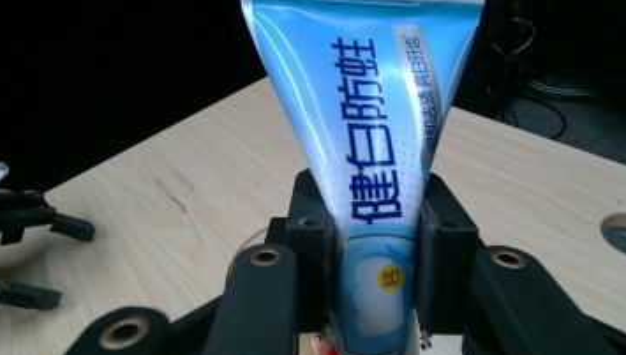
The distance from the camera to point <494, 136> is seventeen inches.
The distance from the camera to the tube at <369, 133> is three inches.
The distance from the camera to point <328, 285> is three inches.
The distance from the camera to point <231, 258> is fifteen inches.
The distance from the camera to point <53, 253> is seventeen inches.
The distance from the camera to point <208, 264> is fifteen inches.
